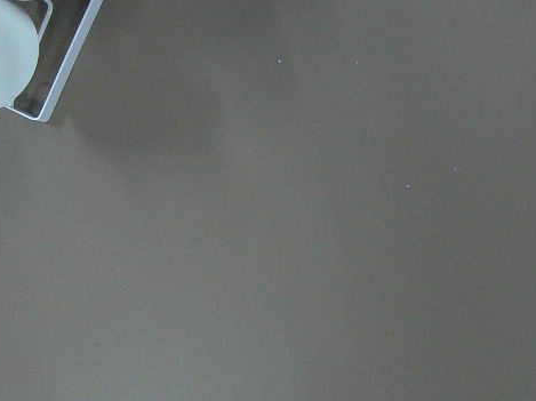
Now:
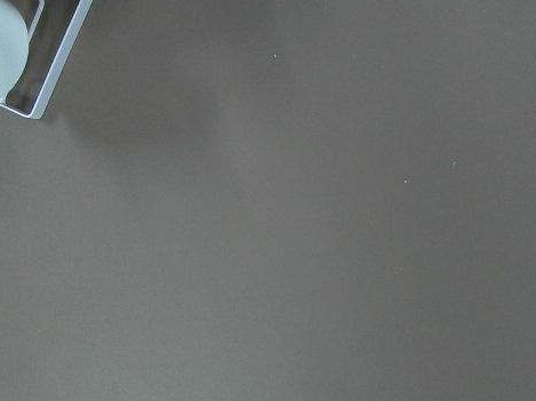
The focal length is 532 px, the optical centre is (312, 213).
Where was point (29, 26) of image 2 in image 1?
[38, 31]
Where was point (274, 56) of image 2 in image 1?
[279, 61]
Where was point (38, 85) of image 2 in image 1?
[46, 88]
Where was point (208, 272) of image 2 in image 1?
[212, 274]
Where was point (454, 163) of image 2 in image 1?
[456, 168]
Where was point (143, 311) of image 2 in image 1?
[147, 312]
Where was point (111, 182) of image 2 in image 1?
[117, 184]
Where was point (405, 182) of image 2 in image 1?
[407, 186]
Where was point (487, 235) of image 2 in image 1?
[488, 240]
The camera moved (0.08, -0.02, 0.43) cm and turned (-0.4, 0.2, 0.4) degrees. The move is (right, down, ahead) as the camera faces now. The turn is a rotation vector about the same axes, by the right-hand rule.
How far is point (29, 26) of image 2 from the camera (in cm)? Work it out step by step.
Match in image 1: (38, 31)
Lens distortion: small
With the camera's turn undone = (38, 31) rotated by (0.4, -0.2, -0.4) degrees = (34, 28)
Shift in x = 34 - 29 = 5 px, too small to triangulate
Depth by eye ≈ 39.4 cm
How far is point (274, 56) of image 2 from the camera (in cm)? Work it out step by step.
Match in image 1: (279, 61)
Lens distortion: small
With the camera's turn undone = (279, 61) rotated by (0.4, -0.2, -0.4) degrees = (276, 57)
Shift in x = 276 - 274 = 2 px, too small to triangulate
Depth by eye ≈ 40.2 cm
